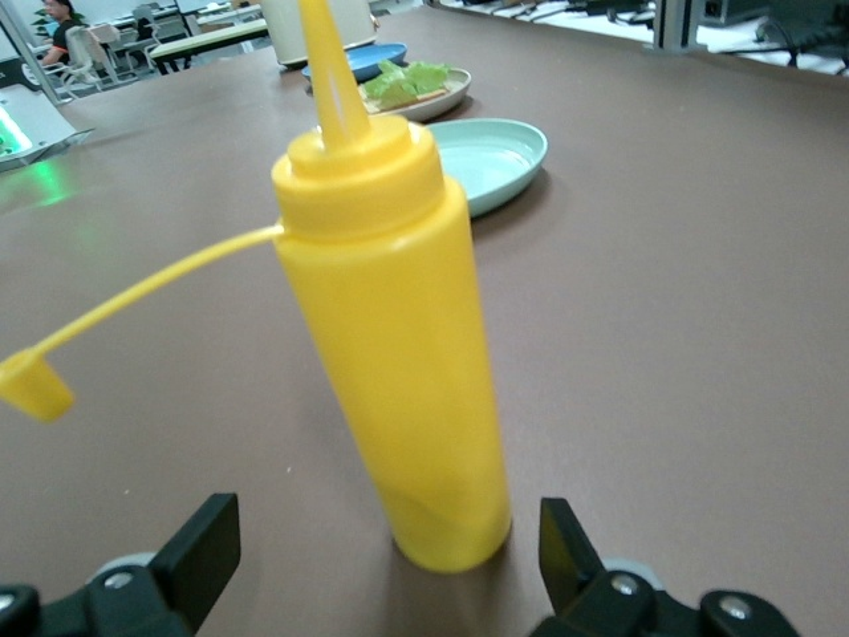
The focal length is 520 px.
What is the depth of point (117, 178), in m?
0.711
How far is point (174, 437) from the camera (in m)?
0.271
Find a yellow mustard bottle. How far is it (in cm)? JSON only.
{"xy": [373, 246], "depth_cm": 10.4}
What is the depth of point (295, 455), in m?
0.245
